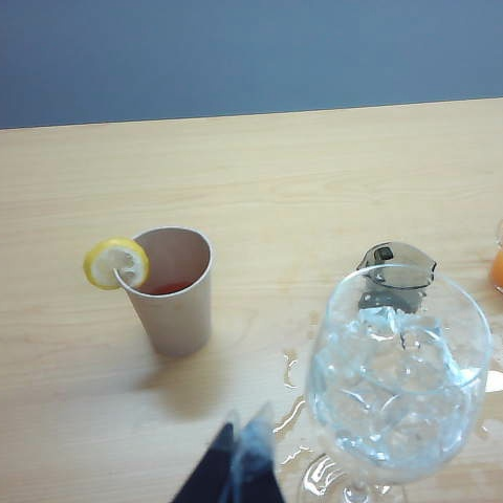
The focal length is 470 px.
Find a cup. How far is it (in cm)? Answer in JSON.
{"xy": [172, 303], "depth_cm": 34.3}
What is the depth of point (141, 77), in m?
1.588
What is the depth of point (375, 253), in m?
0.438
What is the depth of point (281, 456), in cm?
34.8
